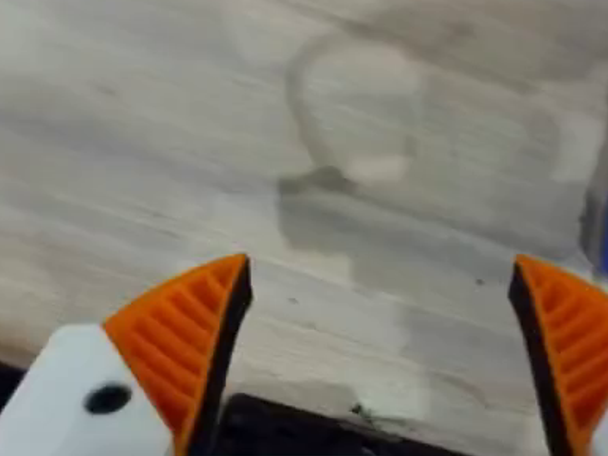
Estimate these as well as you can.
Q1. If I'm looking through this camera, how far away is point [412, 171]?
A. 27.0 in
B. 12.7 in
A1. B.

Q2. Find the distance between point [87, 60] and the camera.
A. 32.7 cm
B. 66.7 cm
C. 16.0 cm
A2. A.

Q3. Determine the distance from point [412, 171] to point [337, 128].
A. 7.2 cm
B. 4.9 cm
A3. B.

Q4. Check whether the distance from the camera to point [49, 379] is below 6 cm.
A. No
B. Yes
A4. A.

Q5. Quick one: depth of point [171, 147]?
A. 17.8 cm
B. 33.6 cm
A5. B.

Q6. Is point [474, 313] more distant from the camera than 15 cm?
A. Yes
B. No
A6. A.

